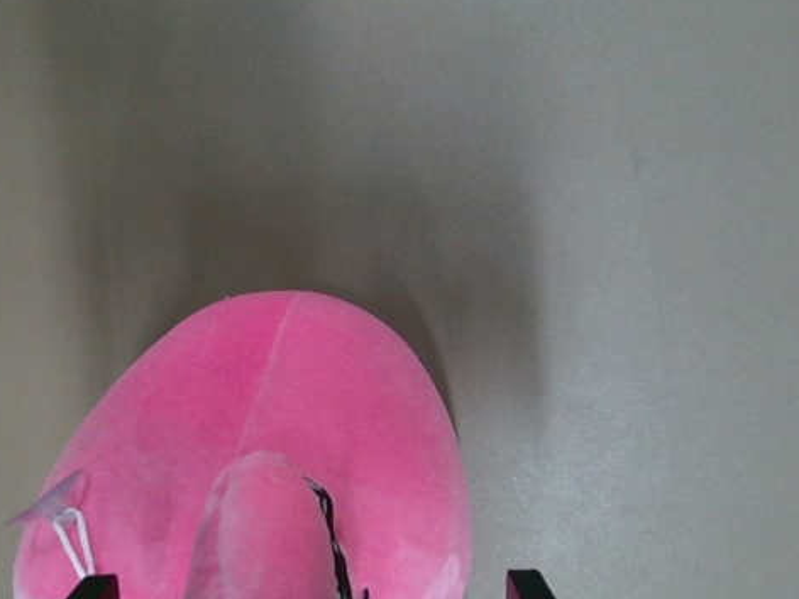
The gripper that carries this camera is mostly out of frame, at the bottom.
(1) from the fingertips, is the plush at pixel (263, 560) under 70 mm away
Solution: yes
